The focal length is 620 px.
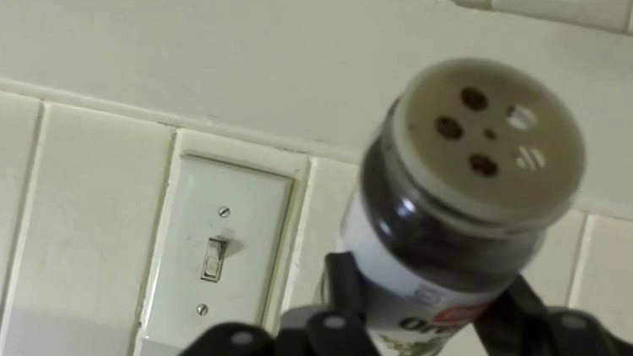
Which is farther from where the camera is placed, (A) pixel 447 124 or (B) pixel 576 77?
(B) pixel 576 77

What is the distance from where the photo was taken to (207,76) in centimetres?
34.3

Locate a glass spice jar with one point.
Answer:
[425,255]

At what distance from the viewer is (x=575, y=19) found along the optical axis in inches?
14.40

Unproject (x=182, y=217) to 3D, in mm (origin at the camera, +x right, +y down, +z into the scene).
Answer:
(-76, 22, 349)

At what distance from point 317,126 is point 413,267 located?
215mm

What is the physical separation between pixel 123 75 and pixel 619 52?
0.271 meters

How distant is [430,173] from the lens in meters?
0.118

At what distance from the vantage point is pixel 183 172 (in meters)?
0.350

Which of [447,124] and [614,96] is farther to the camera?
[614,96]

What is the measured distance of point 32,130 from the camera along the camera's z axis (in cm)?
35.2

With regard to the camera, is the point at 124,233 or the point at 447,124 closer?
the point at 447,124

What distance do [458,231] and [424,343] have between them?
5.1 cm

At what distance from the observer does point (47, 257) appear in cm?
34.8

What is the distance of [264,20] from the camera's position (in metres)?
0.346

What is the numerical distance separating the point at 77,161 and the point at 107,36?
0.072 metres

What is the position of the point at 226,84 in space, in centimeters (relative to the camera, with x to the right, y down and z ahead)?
(-4.9, -5.1, 34.3)

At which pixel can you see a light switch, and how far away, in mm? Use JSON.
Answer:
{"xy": [213, 255], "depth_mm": 348}

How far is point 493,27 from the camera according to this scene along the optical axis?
350 millimetres
